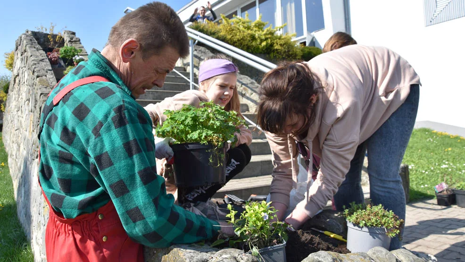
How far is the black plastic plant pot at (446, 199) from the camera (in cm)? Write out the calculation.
Endpoints: (436, 199), (455, 199)
Real span ≈ 25.0 cm
Span in pixels = 455 - 436 = 19 px
Focal length ≈ 350 px
Distance from the camera = focal length × real span / span in pixels = 350 × 25.0 / 19 = 460.5 cm
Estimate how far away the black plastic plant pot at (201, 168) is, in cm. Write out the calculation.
Endpoints: (172, 164), (225, 164)
Real span ≈ 26.9 cm
Span in pixels = 225 - 172 = 53 px
Distance from the camera = focal length × real span / span in pixels = 350 × 26.9 / 53 = 177.6 cm
